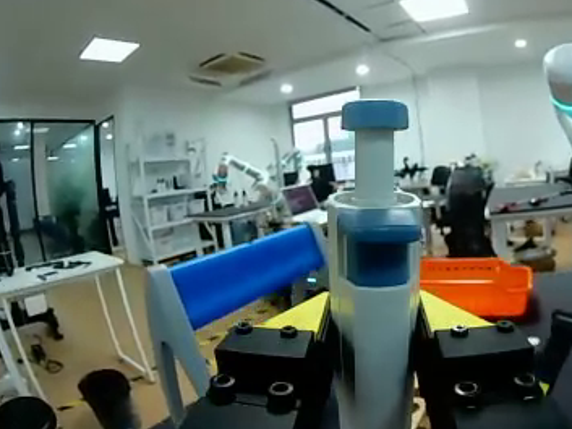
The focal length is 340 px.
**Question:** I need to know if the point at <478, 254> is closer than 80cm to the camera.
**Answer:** No.

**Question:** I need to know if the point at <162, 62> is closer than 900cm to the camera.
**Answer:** Yes.

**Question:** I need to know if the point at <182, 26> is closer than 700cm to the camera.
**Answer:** Yes.

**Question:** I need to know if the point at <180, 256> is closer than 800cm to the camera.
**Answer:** Yes.

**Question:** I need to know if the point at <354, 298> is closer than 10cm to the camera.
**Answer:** Yes.

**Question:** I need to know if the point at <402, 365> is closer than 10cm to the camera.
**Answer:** Yes.

